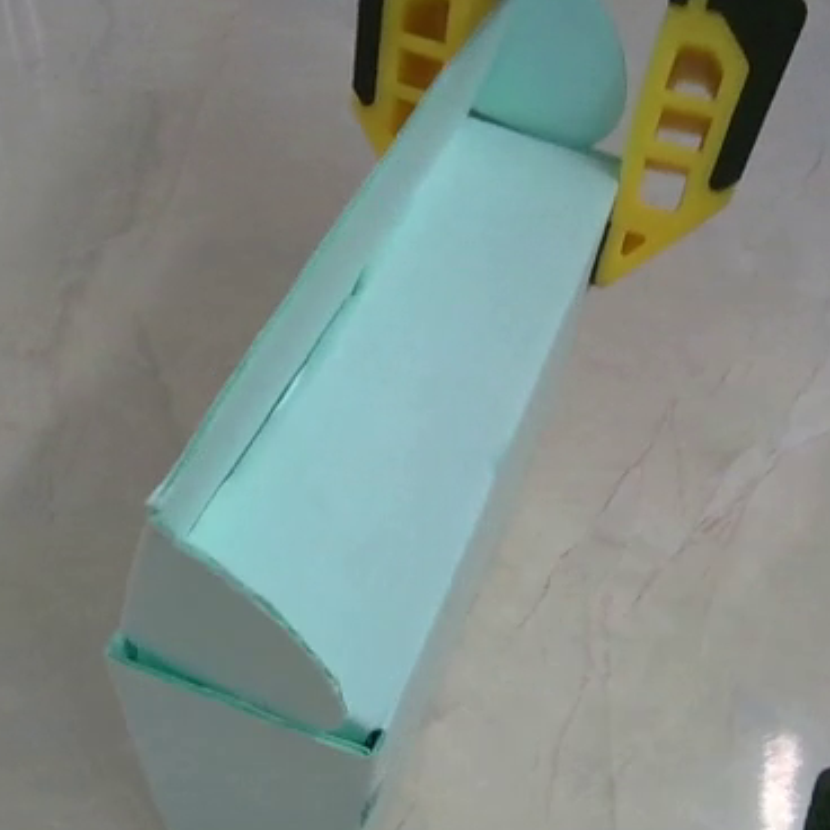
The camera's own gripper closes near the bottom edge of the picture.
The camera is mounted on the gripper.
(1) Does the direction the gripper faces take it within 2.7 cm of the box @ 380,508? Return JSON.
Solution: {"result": true}
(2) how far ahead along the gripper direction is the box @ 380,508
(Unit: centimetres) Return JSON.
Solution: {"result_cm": 5.0}
